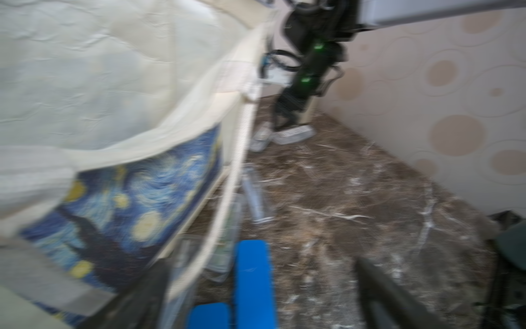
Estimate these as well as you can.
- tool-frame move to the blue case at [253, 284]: Left: 10 mm, down: 161 mm and forward: 91 mm
